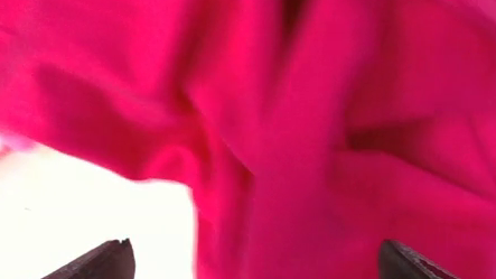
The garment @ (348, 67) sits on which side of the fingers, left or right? It's right for the garment @ (348, 67).
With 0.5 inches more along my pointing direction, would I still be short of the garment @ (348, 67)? Yep.
